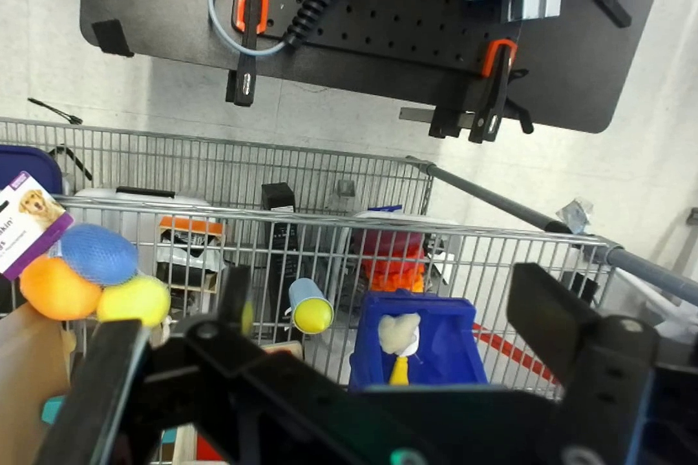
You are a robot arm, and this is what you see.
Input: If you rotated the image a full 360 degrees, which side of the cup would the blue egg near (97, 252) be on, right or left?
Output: Left.
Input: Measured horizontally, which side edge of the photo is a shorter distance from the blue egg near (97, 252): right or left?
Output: Left.
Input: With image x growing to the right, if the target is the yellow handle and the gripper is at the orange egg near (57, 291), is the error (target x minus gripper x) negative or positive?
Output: Positive.
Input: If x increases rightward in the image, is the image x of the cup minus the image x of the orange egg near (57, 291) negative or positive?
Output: Positive.
